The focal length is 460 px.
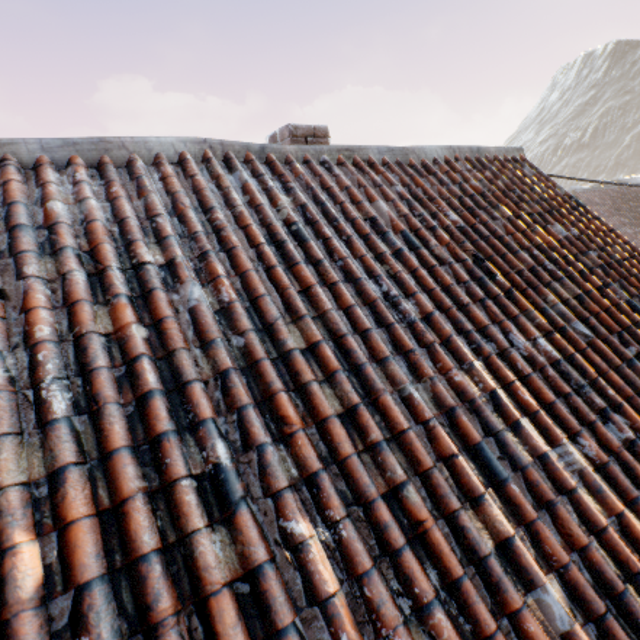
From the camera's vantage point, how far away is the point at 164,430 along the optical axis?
2.22m

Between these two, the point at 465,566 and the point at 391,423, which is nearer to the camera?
the point at 465,566

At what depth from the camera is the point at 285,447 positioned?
93.2 inches

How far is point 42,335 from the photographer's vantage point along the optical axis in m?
2.36

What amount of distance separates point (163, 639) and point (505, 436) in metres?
1.89

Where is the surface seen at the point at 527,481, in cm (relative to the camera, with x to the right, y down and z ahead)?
(115, 87, 257)

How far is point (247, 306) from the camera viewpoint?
2.87 metres

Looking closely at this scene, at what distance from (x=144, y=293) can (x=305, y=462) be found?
131 cm

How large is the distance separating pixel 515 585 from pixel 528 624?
165 millimetres

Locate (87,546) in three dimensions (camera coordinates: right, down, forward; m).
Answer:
(-0.83, 0.80, 1.88)

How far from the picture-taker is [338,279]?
126 inches

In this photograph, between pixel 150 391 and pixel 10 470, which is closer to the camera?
pixel 10 470

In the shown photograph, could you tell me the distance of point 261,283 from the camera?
2.97 m

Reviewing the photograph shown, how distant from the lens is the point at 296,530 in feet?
6.86

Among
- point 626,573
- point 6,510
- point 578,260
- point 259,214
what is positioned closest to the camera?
point 6,510

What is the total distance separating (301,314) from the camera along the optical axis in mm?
2877

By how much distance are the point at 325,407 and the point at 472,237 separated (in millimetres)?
2441

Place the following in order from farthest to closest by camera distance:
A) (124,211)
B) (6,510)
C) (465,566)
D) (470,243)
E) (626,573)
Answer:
(470,243)
(124,211)
(626,573)
(465,566)
(6,510)

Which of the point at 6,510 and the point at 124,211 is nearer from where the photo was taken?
the point at 6,510

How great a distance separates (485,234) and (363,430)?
2.58m

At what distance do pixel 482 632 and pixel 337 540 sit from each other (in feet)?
2.27

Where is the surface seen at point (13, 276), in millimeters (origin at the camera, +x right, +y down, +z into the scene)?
(-1596, -250, 2596)

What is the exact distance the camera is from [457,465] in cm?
250
